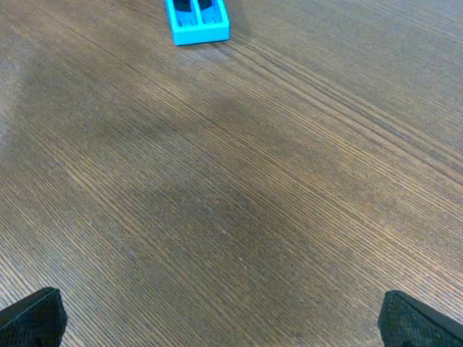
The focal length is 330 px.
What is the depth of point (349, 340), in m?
0.177
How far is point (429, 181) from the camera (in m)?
0.235
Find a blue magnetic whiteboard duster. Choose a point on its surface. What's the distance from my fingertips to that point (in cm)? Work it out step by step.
Where the fingertips would meet: pixel (222, 304), depth: about 9.5 cm
Blue magnetic whiteboard duster: pixel (198, 16), depth: about 30.8 cm
Forward = object depth - fingertip depth = 30.8 - 9.5 = 21.3 cm
Right of the fingertips: about -2.3 cm
Down from the fingertips: about -19.0 cm
Distance = sqrt(forward^2 + right^2 + down^2) = sqrt(21.3^2 + (-2.3)^2 + (-19.0)^2) = 28.6 cm
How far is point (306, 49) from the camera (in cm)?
31.6
